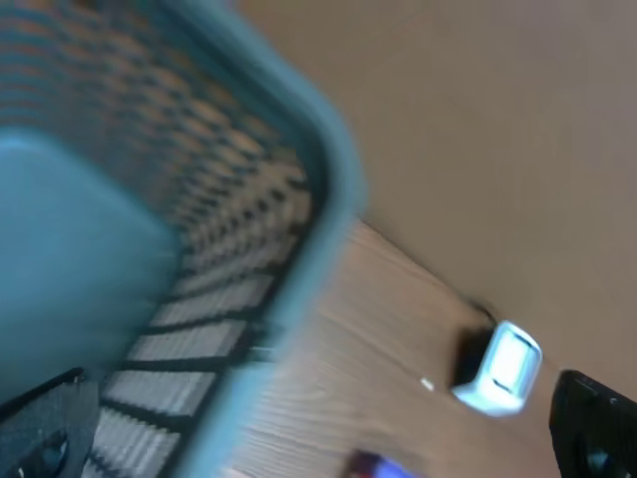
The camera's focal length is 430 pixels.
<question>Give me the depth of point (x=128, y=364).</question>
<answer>approx. 399 millimetres</answer>
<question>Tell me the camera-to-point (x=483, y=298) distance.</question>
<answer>approx. 716 millimetres</answer>
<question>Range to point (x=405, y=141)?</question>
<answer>approx. 517 millimetres</answer>
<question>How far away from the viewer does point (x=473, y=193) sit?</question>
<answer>approx. 543 millimetres</answer>
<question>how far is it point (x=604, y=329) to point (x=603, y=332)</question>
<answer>approx. 10 millimetres</answer>
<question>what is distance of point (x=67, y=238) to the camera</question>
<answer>approx. 413 millimetres</answer>
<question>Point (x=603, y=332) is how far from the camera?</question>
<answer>approx. 670 millimetres</answer>
